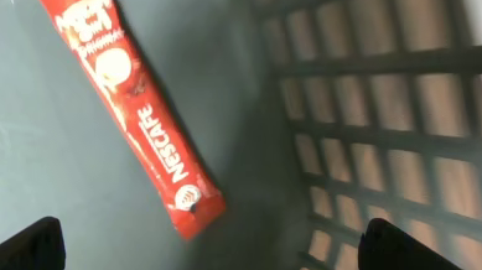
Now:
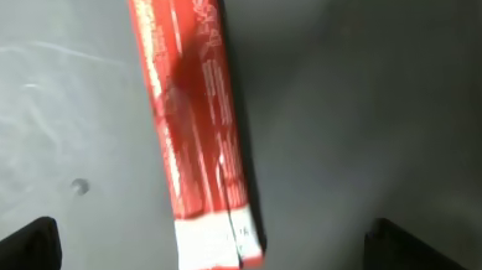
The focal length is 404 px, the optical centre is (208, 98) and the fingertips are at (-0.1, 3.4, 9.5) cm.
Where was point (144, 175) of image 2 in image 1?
[24, 203]
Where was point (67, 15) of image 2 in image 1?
out of view
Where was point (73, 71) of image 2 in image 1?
out of view
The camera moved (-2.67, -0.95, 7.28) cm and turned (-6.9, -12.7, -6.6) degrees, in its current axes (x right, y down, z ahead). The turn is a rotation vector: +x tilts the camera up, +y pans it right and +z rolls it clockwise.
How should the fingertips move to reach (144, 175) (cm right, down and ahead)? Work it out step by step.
Same point in image 1: (24, 203)
Lens distortion: small
Without the rotation = (24, 203) rotated by (6.9, 12.7, 6.6) degrees = (119, 132)
Shift in y = 132 − 175 = -43 px
Pixels from centre = 132 − 98 = 34 px
Depth = (focal length × move down − pixels from centre × move ahead) / shift = (404 × (-0.95) − 34 × 7.28) / (-43) = (-383.8 − 247.52) / (-43) = -631.32 / (-43) = 14.7 cm
Right of the camera = (x − centre x) × depth / focal length = (144 − 208) × 14.7 / 404 = -2.3 cm
Down from the camera = (y − centre y) × depth / focal length = (175 − 98) × 14.7 / 404 = 2.8 cm
From the fingertips = (right, down, depth) − fingertips = (-2.3, 2.8, 14.7) − (-0.1, 3.4, 9.5) = (-2.2, -0.6, 5.2) cm
Between the fingers? no
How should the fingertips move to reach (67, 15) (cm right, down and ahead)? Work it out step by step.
Same point in image 1: out of view, so can't triangulate
Depth ≈ 13.5 cm
Right of the camera = (x − centre x) × depth / focal length = (67 − 208) × 13.5 / 404 = -4.7 cm
Down from the camera = (y − centre y) × depth / focal length = (15 − 98) × 13.5 / 404 = -2.8 cm
From the fingertips = (right, down, depth) − fingertips = (-4.7, -2.8, 13.5) − (-0.1, 3.4, 9.5) = (-4.6, -6.2, 4.0) cm
Between the fingers? no
